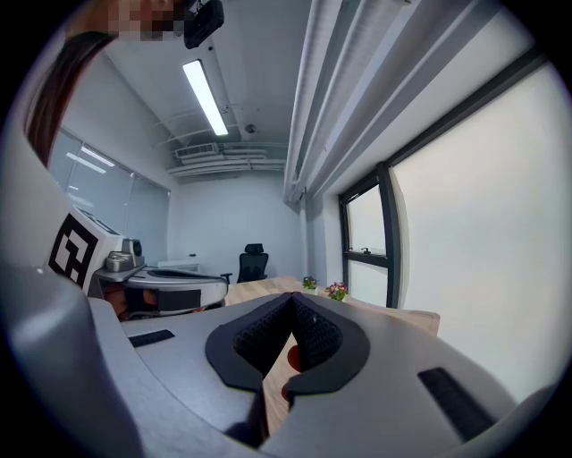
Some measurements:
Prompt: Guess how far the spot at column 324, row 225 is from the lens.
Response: 1.9 meters or so.

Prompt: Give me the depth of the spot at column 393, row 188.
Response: 1.0 meters or so.

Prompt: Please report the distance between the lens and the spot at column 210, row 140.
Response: It's roughly 2.5 meters from the lens.

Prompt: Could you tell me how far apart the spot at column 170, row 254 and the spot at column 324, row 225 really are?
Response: Approximately 3.5 meters.

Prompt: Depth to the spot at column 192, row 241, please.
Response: 2.7 meters.

